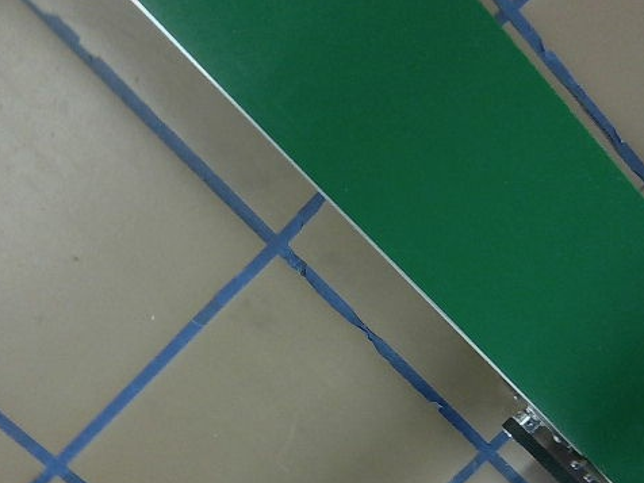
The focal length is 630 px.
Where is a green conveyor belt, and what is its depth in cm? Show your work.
Position in the image: (410, 108)
Edges: (393, 260), (558, 98)
Size in the image = √((558 − 393)² + (260 − 98)²) = 231 px
True size ≈ 14.7 cm
Distance from the camera = focal length × true size / size in the image = 630 × 14.7 / 231 = 40.1 cm
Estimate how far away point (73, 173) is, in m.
0.449
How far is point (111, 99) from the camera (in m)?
0.442
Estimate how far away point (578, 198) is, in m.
0.412
